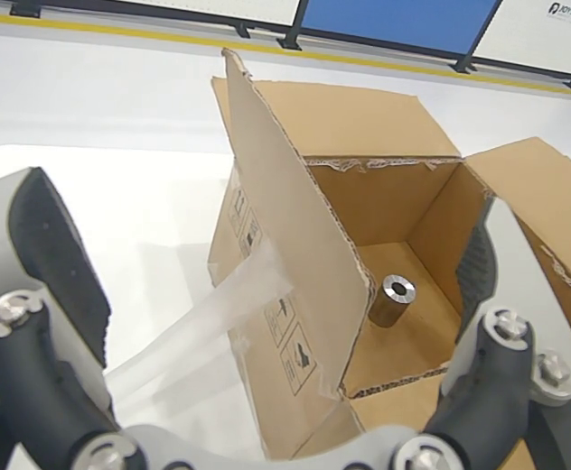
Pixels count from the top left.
Depth reading at the spot at pixel (34, 131)? Reply in plain English.
=> The spot at pixel (34, 131) sits about 1449 millimetres away.
The spot at pixel (375, 11) — depth? Reply in plain English.
=> 2606 millimetres or so.
What's nearer the camera in this picture, the spot at pixel (63, 440) or the spot at pixel (291, 274)? Reply in plain English.
=> The spot at pixel (63, 440) is the nearer one.
What's the range from the camera to the spot at pixel (60, 449)? Reply in plain English.
=> The spot at pixel (60, 449) sits about 66 millimetres away.
Give the depth of the spot at pixel (5, 258) relative to the camera. Reply in plain English.
=> Its depth is about 79 millimetres.
